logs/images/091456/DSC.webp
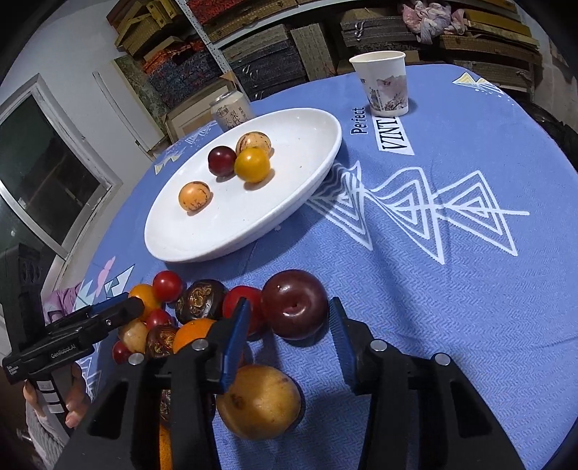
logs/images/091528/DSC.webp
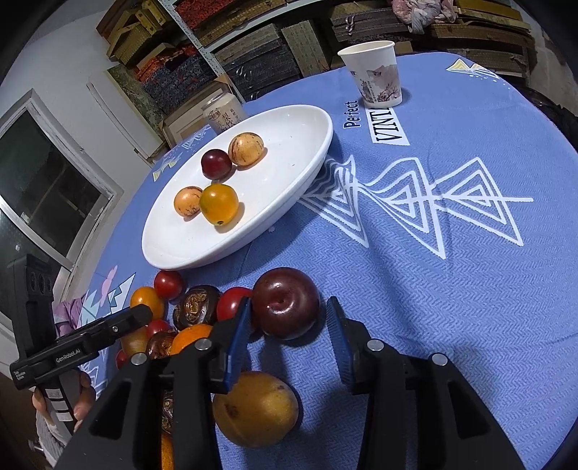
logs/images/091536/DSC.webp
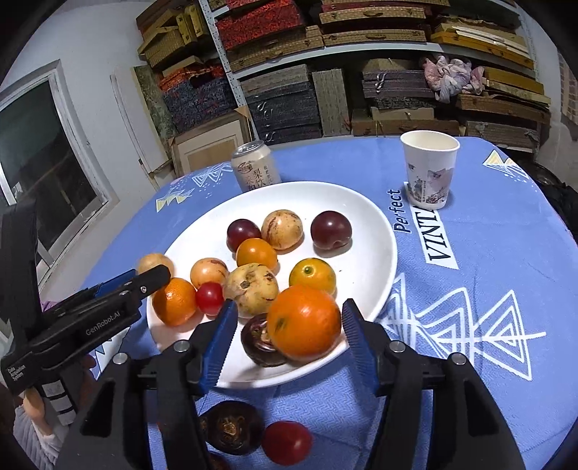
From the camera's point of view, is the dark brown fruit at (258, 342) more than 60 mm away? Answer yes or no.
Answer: yes
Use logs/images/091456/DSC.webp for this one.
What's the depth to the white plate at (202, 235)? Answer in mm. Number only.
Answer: 219
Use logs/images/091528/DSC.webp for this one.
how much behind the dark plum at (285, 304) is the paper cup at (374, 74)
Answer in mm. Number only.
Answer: 73
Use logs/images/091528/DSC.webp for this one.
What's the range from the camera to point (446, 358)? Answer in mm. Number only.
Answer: 62
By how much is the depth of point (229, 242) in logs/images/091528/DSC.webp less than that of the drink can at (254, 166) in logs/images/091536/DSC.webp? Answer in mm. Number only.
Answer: 153
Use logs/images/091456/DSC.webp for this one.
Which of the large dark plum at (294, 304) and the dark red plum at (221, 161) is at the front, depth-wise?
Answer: large dark plum
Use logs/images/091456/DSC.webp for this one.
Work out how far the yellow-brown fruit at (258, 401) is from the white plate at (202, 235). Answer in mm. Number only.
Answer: 175
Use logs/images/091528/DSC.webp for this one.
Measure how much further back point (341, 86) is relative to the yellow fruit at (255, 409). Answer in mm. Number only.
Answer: 225
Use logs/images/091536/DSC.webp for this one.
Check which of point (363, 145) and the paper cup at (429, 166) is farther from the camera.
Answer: point (363, 145)
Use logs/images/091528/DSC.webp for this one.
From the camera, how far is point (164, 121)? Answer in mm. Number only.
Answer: 1226
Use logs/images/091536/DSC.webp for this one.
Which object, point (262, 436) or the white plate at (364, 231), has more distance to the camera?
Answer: white plate at (364, 231)
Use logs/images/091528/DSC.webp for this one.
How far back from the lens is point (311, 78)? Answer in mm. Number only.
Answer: 382
